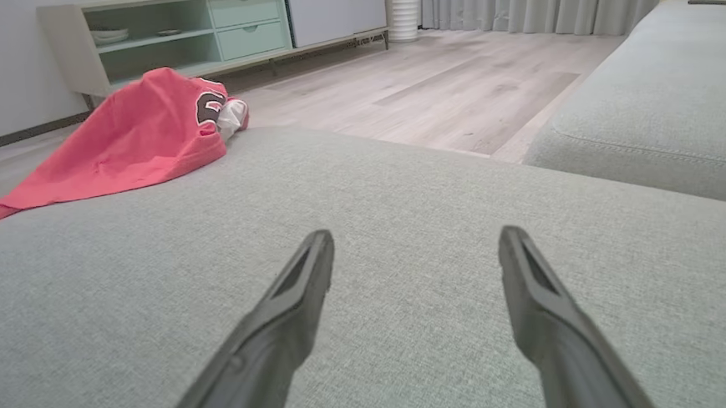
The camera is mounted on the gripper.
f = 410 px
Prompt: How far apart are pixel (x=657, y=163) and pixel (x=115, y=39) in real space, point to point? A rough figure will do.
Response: 215 cm

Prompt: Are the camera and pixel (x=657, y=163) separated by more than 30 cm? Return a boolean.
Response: True

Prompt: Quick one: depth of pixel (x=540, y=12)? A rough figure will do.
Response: 333 cm

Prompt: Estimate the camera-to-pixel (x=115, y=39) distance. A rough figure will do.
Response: 192 cm

